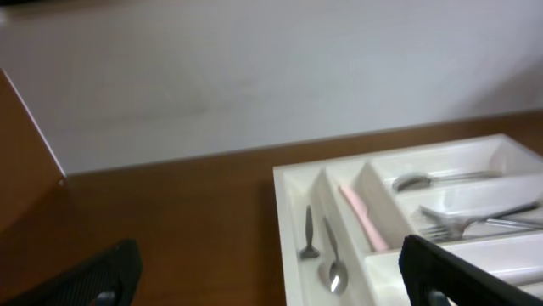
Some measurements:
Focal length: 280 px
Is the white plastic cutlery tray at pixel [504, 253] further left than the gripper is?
no

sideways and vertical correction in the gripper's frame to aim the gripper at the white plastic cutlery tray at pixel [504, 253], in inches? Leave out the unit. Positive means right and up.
(10.9, -7.0)

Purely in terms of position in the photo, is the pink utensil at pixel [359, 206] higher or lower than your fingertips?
higher

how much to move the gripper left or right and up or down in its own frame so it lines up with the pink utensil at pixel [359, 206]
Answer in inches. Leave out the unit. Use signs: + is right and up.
(5.6, -8.1)

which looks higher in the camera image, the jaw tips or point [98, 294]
the jaw tips

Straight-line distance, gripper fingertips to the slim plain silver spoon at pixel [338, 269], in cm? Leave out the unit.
29.3

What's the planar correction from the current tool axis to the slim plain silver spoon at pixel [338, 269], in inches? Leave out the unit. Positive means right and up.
(3.3, -8.4)

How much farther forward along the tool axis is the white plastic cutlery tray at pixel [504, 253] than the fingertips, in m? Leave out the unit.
0.170

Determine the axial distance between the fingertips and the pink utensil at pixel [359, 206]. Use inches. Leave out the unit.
11.8

